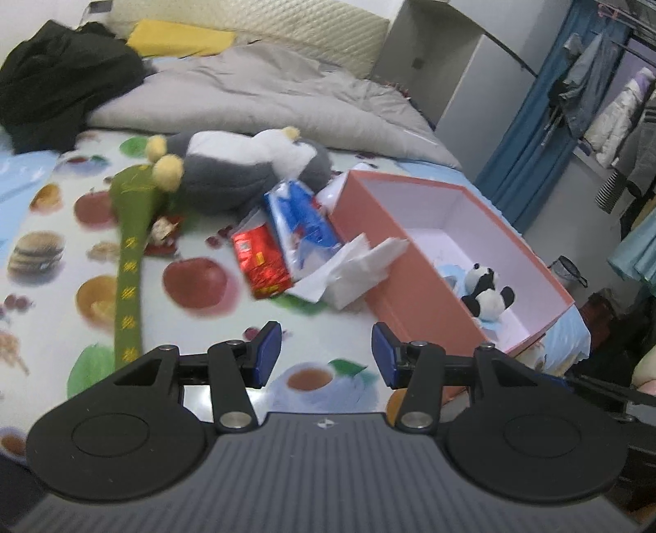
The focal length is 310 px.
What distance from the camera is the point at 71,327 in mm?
245

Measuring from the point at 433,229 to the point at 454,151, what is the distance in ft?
6.012

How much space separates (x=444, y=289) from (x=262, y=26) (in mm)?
1951

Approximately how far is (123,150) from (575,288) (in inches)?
104.12

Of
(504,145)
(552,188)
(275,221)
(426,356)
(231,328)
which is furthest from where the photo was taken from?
(504,145)

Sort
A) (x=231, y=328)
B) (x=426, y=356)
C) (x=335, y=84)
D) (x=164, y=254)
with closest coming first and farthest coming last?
(x=426, y=356) → (x=231, y=328) → (x=164, y=254) → (x=335, y=84)

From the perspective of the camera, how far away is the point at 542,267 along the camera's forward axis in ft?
1.513

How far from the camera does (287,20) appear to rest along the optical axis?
4.900 feet

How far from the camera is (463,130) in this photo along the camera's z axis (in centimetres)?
200.5

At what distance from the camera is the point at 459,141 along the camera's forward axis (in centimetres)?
208.1

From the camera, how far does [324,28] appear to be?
1583 millimetres

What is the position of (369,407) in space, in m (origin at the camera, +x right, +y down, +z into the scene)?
(0.048, 0.170, 0.315)

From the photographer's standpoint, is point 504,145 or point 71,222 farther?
point 504,145

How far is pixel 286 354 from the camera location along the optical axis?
0.331 m

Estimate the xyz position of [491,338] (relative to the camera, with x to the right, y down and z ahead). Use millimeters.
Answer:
(279, 137, 453)

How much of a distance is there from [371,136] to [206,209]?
568 mm

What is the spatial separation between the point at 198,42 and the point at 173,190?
150.6 cm

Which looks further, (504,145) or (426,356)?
(504,145)

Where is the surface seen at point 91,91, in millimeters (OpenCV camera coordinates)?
(-545, -385, 472)

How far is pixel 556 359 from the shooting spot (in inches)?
20.90

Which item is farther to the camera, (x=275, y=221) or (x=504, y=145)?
(x=504, y=145)

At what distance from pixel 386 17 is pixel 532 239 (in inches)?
82.42

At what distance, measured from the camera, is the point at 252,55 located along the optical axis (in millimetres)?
1010
